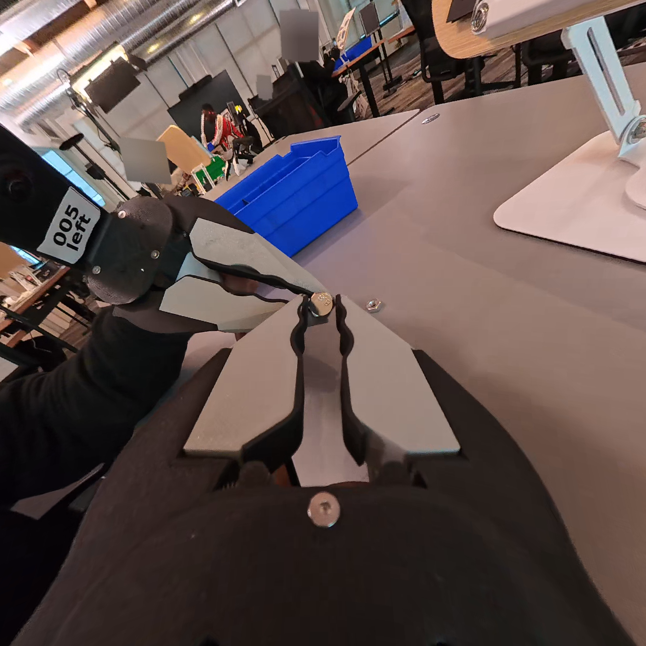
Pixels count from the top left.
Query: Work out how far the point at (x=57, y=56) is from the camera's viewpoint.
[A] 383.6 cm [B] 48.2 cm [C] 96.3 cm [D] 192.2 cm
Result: A
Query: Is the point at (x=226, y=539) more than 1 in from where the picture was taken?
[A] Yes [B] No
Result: A
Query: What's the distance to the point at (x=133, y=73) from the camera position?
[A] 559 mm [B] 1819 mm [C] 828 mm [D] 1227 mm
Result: D
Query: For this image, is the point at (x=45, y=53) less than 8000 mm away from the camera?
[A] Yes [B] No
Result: A
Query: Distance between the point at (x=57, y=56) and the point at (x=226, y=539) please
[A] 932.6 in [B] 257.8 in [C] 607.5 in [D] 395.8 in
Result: B
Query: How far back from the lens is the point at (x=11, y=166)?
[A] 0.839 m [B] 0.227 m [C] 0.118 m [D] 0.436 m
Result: C
